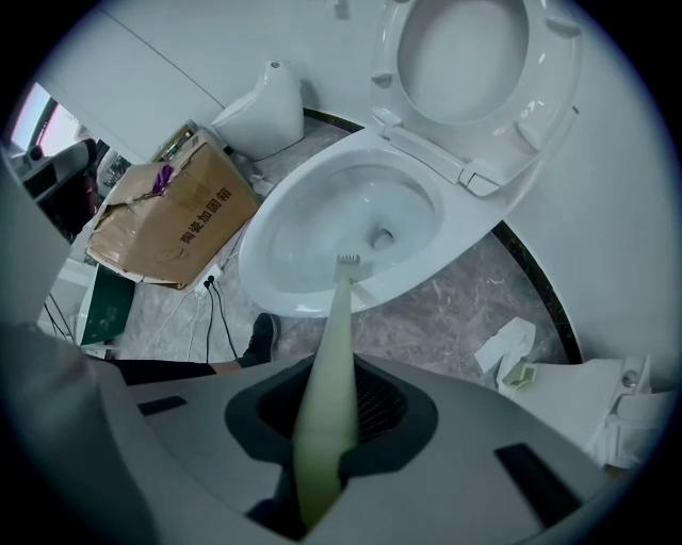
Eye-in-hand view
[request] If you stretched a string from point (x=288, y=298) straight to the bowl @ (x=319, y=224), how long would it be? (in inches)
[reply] 9.6 in
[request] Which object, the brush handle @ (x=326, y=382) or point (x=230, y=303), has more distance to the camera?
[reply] Point (x=230, y=303)
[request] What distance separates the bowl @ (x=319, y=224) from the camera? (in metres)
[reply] 0.416 m
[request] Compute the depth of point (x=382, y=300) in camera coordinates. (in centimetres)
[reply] 21.6 cm
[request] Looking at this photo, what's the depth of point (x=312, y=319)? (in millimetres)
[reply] 627 mm
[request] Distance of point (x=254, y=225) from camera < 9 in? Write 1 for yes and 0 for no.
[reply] 0
